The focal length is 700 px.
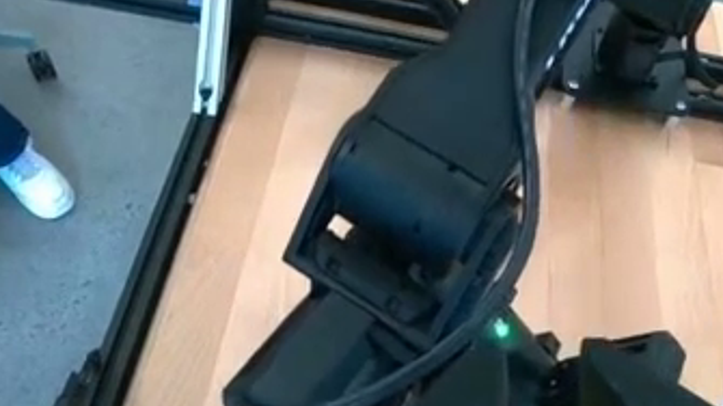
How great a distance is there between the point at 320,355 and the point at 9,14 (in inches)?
76.13

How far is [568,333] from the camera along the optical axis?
52.4 cm

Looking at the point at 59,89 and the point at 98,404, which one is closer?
the point at 98,404

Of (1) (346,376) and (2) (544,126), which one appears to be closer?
(1) (346,376)

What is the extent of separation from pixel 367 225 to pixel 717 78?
56.8cm

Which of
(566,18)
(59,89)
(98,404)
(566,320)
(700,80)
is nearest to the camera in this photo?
(566,18)

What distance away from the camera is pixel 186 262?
550 millimetres

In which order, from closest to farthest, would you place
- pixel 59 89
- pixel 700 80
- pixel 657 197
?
1. pixel 657 197
2. pixel 700 80
3. pixel 59 89

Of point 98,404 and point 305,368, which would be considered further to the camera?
point 98,404

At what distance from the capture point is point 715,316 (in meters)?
0.54

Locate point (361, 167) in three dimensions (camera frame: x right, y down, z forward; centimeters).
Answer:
(0.1, -1.4, 27.9)

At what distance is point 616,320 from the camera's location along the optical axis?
53.2 centimetres

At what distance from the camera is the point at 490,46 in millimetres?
274

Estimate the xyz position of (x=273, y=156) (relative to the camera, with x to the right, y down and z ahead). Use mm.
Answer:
(-72, -38, 613)

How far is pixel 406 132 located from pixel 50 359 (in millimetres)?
1324

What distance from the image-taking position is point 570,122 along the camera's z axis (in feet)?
2.15

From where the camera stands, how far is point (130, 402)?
483 mm

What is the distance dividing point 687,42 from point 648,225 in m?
0.20

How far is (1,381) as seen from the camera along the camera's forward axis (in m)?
1.38

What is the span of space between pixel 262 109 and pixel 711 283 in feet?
1.38

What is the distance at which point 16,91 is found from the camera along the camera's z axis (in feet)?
5.88

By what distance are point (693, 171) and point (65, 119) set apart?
150.4 centimetres

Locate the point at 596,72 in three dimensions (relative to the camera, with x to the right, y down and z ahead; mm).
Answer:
(229, -127, 665)
